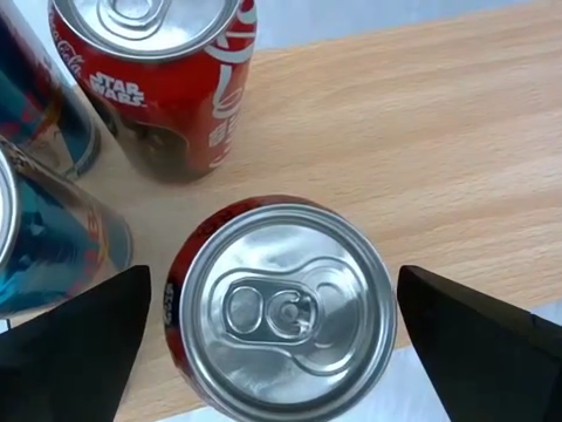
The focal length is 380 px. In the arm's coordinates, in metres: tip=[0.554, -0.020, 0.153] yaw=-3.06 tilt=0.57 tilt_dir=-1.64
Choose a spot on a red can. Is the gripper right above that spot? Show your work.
Red can: at (281, 307)
Going straight down, the gripper lands at: (271, 280)
Gap right in the picture ≈ -0.001 m
Gap up in the picture ≈ -0.007 m
Picture right, in the arm's axes = (cos(yaw), sin(yaw)) = (cos(-3.06), sin(-3.06)) = (-0.997, -0.082)
Picture up, in the arm's axes = (-sin(yaw), cos(yaw)) = (0.082, -0.997)
Move = gap right · picture right + gap up · picture up = -0.001 · (-0.997, -0.082) + (-0.007) · (0.082, -0.997) = (0.000, 0.007) m
New position = tip + move = (0.554, -0.020) + (0.000, 0.007) = (0.554, -0.013) m
Length of the move = √(0.000² + 0.007²) = 0.007 m
Lined up (within 0.02 m)? 0.007 < 0.02, so yes
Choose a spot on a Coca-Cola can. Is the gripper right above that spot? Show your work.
Coca-Cola can: at (165, 81)
Going straight down, the gripper lands at: (271, 280)
Gap right in the picture ≈ -0.031 m
Gap up in the picture ≈ 0.057 m
Picture right, in the arm's axes = (cos(yaw), sin(yaw)) = (cos(-3.06), sin(-3.06)) = (-0.997, -0.082)
Picture up, in the arm's axes = (-sin(yaw), cos(yaw)) = (0.082, -0.997)
Move = gap right · picture right + gap up · picture up = -0.031 · (-0.997, -0.082) + 0.057 · (0.082, -0.997) = (0.036, -0.054) m
New position = tip + move = (0.554, -0.020) + (0.036, -0.054) = (0.590, -0.074) m
Length of the move = √(0.036² + (-0.054)²) = 0.065 m
Lined up (within 0.02 m)? 0.065 ≥ 0.02, so no
